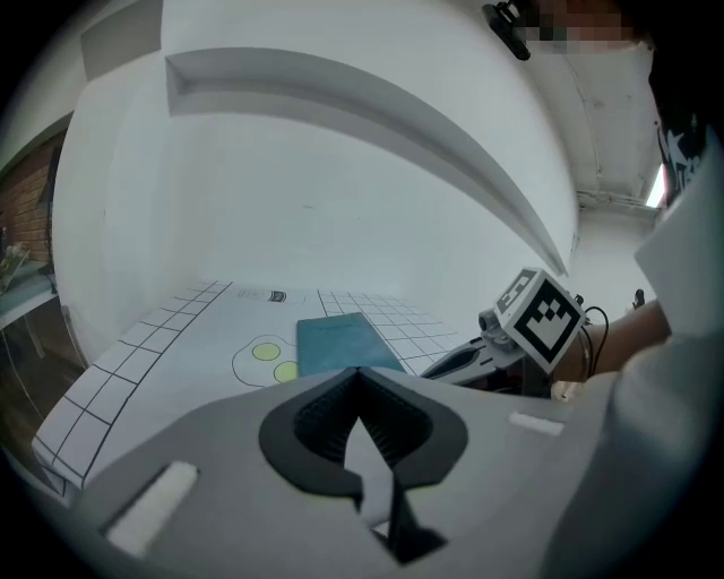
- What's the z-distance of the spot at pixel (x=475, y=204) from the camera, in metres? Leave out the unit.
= 0.767
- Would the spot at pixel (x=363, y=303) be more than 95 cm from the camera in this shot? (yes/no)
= no
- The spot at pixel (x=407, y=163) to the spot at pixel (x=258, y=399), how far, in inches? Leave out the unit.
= 30.8
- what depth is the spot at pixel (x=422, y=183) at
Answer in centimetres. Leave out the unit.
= 62.6
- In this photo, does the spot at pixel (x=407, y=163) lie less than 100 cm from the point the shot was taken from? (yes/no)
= yes
